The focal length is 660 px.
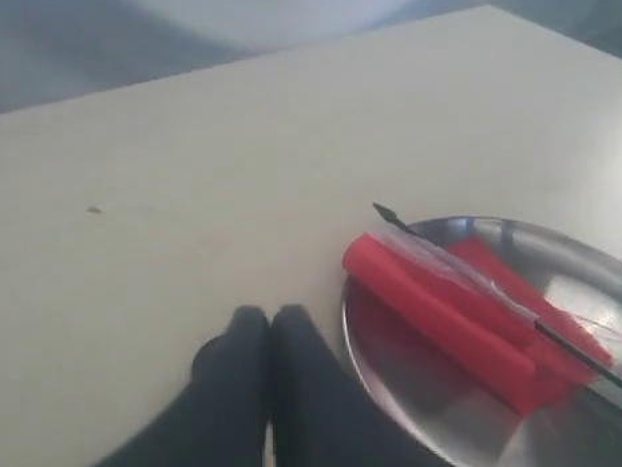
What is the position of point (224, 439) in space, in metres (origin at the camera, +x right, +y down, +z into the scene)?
(-0.010, 0.022, 0.073)

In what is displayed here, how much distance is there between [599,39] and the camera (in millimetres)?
1609

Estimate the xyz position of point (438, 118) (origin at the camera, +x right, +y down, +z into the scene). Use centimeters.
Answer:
(14.1, -12.8, 73.3)

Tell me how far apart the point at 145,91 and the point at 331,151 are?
0.23 meters

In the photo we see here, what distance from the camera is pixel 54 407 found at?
0.39 m

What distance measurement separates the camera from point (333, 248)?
0.54 meters

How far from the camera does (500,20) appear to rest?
102.2cm

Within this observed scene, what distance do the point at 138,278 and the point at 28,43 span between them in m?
0.74

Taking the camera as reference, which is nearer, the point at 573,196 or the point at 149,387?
the point at 149,387

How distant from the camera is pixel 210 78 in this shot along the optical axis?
2.510ft

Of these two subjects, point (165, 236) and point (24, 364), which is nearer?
point (24, 364)

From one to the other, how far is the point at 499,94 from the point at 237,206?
0.40 meters

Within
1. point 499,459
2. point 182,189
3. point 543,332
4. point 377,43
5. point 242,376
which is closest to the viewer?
point 242,376

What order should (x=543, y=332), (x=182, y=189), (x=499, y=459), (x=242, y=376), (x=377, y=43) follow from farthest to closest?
(x=377, y=43), (x=182, y=189), (x=543, y=332), (x=499, y=459), (x=242, y=376)

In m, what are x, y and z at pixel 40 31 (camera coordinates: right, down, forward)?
(-0.443, -0.331, 1.046)

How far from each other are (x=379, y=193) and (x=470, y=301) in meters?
0.16

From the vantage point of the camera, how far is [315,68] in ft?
2.67

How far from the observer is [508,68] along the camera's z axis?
2.850 ft

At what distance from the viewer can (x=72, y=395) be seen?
1.313ft

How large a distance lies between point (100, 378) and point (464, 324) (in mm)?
240

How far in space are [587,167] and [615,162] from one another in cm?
3.5

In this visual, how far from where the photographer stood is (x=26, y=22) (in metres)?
1.02

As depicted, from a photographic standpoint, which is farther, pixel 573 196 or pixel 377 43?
pixel 377 43
